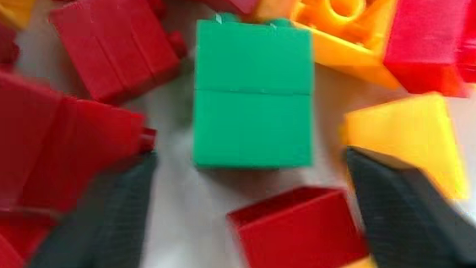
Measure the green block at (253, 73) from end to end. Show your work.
True size ≈ 4.0 cm
Opposite edges: (252, 166), (255, 24)
Apparent size = √((255 - 252)² + (166 - 24)²) = 142 px
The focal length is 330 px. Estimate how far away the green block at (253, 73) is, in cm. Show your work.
Distance = focal length · true size / apparent size = 330 · 4.0 / 142 = 9.3 cm
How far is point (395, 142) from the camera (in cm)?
9.9
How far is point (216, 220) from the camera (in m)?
0.111
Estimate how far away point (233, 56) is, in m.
0.094
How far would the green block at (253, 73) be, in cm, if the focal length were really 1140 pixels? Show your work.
Distance = focal length · true size / apparent size = 1140 · 4.0 / 142 = 32.1 cm
